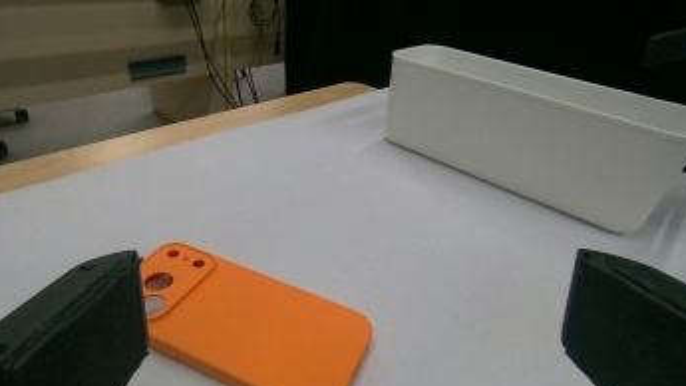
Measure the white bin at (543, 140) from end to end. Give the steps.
Actual size ≈ 25.8 cm
Edge pixels: (388, 104), (678, 175)
Size in pixels = √((678 − 388)² + (175 − 104)²) = 299 px
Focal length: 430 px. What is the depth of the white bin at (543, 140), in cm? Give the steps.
Depth = focal length × actual size / size in pixels = 430 × 25.8 / 299 = 37.1 cm
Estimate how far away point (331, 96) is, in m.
0.652
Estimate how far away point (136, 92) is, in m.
2.271
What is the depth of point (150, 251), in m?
0.303
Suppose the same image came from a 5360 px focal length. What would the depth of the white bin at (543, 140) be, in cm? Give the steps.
Depth = focal length × actual size / size in pixels = 5360 × 25.8 / 299 = 462.5 cm
